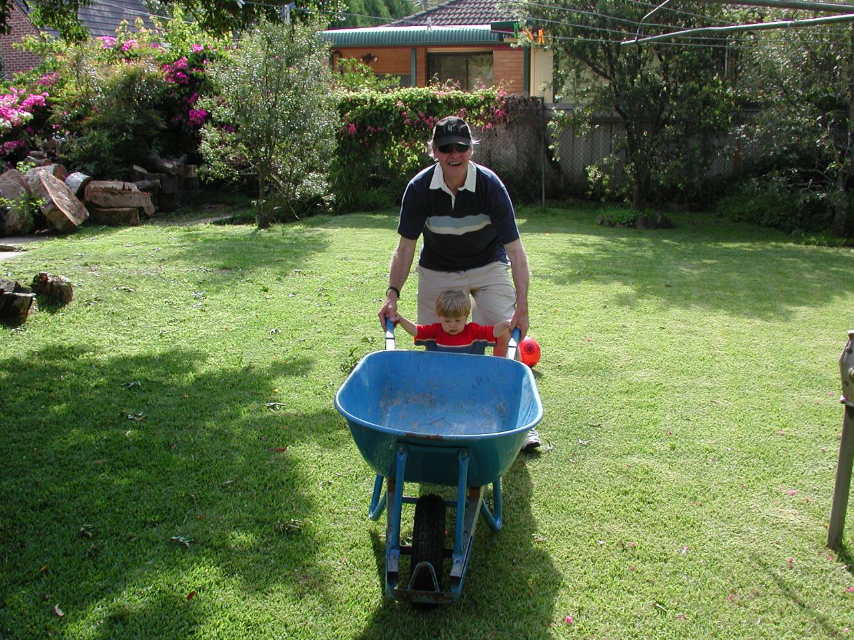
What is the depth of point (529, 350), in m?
5.383
